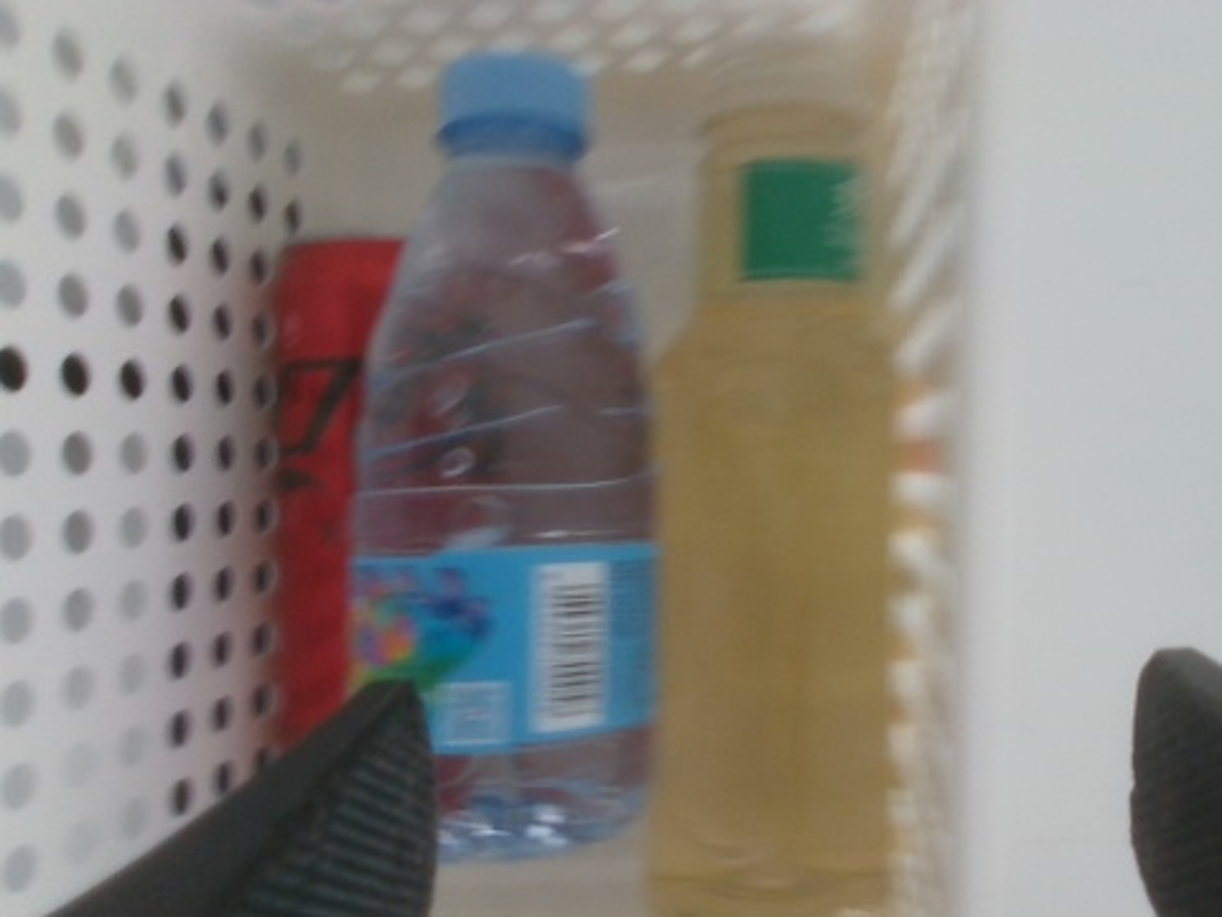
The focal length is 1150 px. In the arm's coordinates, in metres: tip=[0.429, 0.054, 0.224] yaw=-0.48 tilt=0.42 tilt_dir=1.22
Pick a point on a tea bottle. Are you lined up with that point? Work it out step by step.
Tea bottle: pixel (770, 538)
Going straight down, the gripper lands at: (817, 634)
Error right in the picture ≈ -0.010 m
Error up in the picture ≈ 0.021 m
Picture right, in the arm's axes = (cos(yaw), sin(yaw)) = (cos(-0.48), sin(-0.48)) = (0.887, -0.462)
Picture up, in the arm's axes = (-sin(yaw), cos(yaw)) = (0.462, 0.887)
Move = error right · picture right + error up · picture up = -0.010 · (0.887, -0.462) + 0.021 · (0.462, 0.887) = (0.001, 0.023) m
New position = tip + move = (0.429, 0.054) + (0.001, 0.023) = (0.430, 0.077) m
Distance to move = √(0.001² + 0.023²) = 0.023 m
Lined up (within 0.02 m)? 0.023 ≥ 0.02, so no
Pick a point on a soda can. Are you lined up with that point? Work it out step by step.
Soda can: pixel (327, 485)
Going straight down, the gripper lands at: (817, 634)
Error right in the picture ≈ -0.120 m
Error up in the picture ≈ 0.036 m
Picture right, in the arm's axes = (cos(yaw), sin(yaw)) = (cos(-0.48), sin(-0.48)) = (0.887, -0.462)
Picture up, in the arm's axes = (-sin(yaw), cos(yaw)) = (0.462, 0.887)
Move = error right · picture right + error up · picture up = -0.120 · (0.887, -0.462) + 0.036 · (0.462, 0.887) = (-0.090, 0.087) m
New position = tip + move = (0.429, 0.054) + (-0.090, 0.087) = (0.339, 0.141) m
Distance to move = √((-0.090)² + 0.087²) = 0.125 m
Lined up (within 0.02 m)? 0.125 ≥ 0.02, so no
